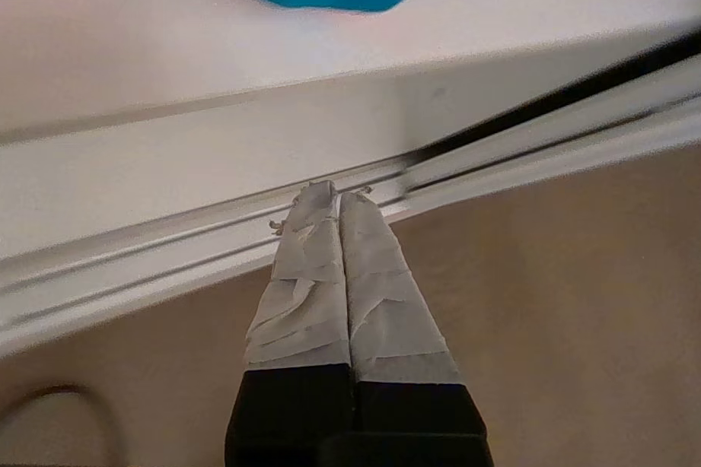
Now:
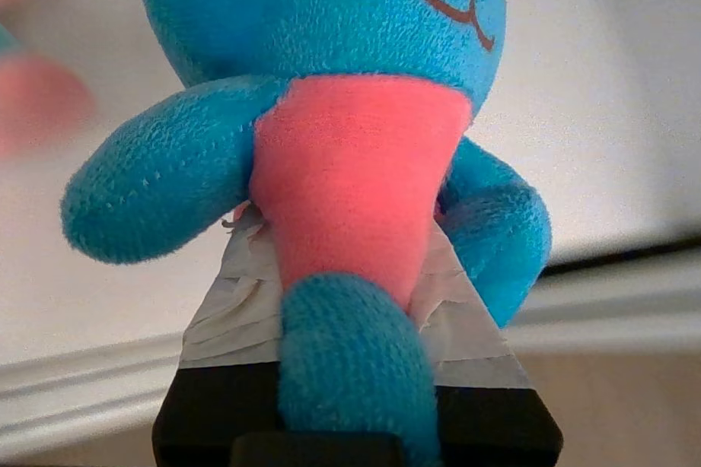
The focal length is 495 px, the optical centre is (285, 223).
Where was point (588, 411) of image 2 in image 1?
[594, 257]
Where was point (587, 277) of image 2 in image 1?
[619, 84]
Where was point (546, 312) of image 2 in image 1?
[573, 131]
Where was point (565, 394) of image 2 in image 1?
[573, 243]
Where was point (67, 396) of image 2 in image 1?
[92, 278]
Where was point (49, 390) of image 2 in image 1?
[73, 273]
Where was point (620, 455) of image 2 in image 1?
[624, 294]
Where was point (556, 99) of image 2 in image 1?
out of view
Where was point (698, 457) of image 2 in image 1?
[694, 290]
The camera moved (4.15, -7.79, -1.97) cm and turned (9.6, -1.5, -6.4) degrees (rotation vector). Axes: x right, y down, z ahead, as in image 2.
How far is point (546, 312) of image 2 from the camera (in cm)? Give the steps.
Match in image 1: (573, 131)
Lens distortion: small
Corrected for the turn = (573, 131) rotated by (-9.6, 1.5, 6.4) degrees = (591, 247)
Disparity in y = 247 - 312 = -65 px
Pixels from centre = 247 - 223 = 24 px
Depth = (focal length * move down - pixels from centre * move ahead) / disparity = (495 * (-7.79) - 24 * (-1.97)) / (-65) = (-3856.05 - (-47.28)) / (-65) = -3808.77 / (-65) = 58.6 cm
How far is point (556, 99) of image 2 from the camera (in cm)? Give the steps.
Match in image 1: out of view, so can't triangulate
Depth by eye ~ 46.5 cm
